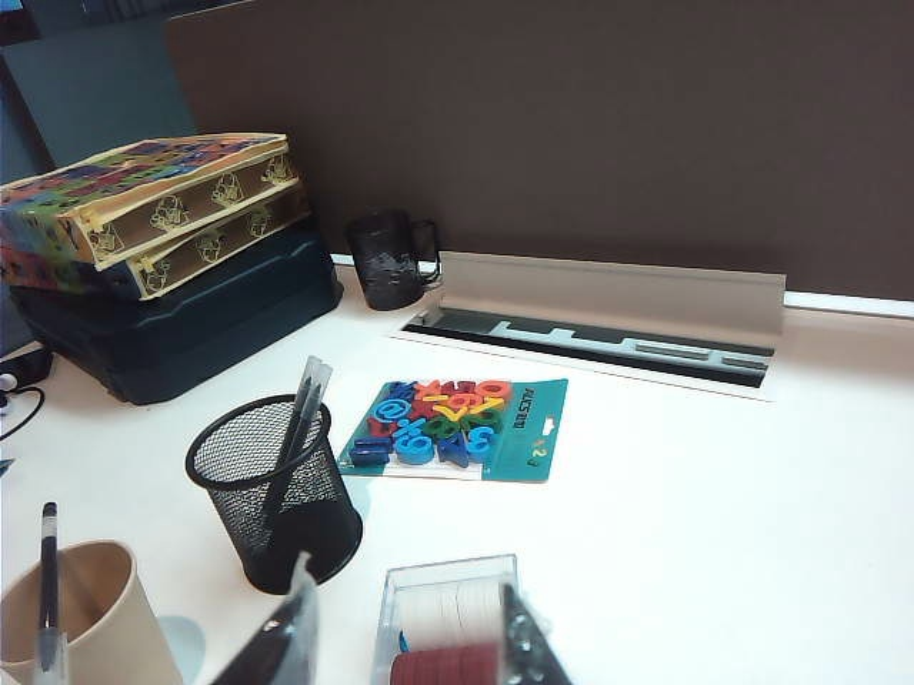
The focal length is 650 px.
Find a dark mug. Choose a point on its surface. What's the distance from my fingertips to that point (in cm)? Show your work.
Where the fingertips would meet: at (404, 593), depth ≈ 9.6 cm
Dark mug: at (389, 257), depth ≈ 74.8 cm
Forward = object depth - fingertip depth = 74.8 - 9.6 = 65.2 cm
Right of the fingertips ≈ -7.9 cm
Down from the fingertips ≈ -13.3 cm
Total distance = √(forward² + right² + down²) = √(65.2² + (-7.9)² + (-13.3)²) = 67.0 cm
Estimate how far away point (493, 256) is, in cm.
71.9
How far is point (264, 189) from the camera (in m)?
0.776
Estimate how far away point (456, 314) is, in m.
0.731
